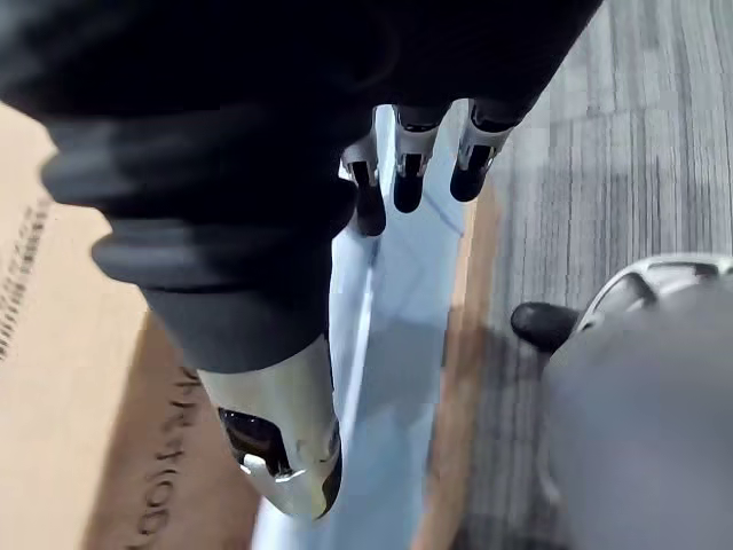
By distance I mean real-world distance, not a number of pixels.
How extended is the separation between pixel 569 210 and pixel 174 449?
2.128 feet

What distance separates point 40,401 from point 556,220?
0.665m

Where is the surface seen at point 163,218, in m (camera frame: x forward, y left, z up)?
(0.052, 0.029, 0.010)

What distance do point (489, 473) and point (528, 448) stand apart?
0.237ft

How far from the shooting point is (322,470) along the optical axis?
0.292 feet

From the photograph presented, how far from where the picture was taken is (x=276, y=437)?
7.8 centimetres

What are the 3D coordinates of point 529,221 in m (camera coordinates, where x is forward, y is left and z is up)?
(0.605, -0.298, 0.115)

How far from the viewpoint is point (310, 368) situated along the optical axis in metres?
0.074

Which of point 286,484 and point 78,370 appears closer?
point 286,484

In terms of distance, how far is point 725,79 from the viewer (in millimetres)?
535

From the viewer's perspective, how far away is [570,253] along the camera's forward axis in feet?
1.865

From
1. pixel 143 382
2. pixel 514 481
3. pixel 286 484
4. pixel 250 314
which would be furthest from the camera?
pixel 514 481

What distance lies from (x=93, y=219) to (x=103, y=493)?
0.358ft

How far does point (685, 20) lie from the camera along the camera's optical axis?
57.7cm

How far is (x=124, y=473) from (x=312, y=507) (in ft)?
0.253

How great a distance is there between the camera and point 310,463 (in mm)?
85

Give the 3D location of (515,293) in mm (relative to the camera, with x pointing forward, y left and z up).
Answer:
(587, -266, -11)

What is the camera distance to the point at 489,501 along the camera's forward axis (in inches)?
21.08

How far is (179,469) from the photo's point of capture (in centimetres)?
13.9

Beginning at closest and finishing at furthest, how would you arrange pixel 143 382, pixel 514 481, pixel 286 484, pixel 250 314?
1. pixel 250 314
2. pixel 286 484
3. pixel 143 382
4. pixel 514 481

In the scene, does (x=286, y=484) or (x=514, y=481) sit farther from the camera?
(x=514, y=481)

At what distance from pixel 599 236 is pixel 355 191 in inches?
24.62

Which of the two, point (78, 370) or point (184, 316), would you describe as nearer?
point (184, 316)
